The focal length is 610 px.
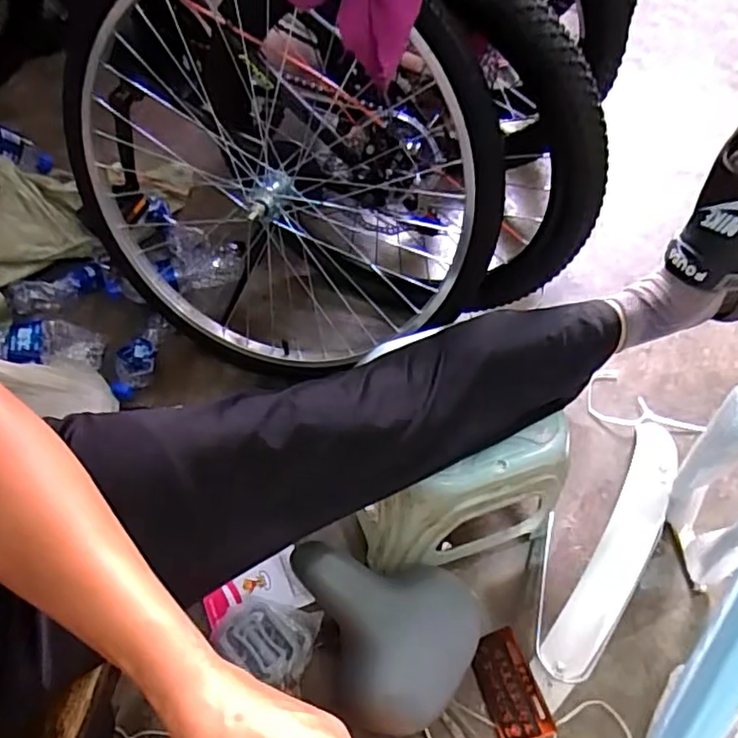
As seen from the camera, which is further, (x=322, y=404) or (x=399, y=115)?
(x=399, y=115)

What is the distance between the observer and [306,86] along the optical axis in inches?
35.52

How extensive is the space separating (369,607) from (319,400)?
0.250m

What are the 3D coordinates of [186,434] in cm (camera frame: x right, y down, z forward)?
(-15.3, 5.8, 49.9)

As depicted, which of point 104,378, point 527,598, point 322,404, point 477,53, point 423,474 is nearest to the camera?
point 322,404

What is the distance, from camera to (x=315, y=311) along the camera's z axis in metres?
1.061

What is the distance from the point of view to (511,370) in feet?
2.241

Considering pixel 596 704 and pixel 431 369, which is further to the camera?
pixel 596 704

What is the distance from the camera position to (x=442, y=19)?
0.660 m

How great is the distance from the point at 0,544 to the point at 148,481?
16.6cm

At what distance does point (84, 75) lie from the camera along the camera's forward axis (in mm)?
787

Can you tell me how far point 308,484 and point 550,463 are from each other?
317 millimetres

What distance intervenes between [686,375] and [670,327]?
1.256 feet

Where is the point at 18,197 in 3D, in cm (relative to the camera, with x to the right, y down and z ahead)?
(-58.9, -27.9, 102.4)

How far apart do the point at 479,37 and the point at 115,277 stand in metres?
0.654

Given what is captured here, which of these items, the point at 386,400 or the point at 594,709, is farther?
the point at 594,709

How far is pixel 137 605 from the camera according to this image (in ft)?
1.049

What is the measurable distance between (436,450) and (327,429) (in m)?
0.138

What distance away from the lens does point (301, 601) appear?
0.779 meters

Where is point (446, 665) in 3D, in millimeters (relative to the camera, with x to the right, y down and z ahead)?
(85, 335, 658)

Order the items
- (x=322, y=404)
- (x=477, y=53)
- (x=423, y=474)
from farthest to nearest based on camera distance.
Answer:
(x=477, y=53) → (x=423, y=474) → (x=322, y=404)

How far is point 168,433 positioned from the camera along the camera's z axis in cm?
49.1

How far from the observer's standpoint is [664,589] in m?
0.857
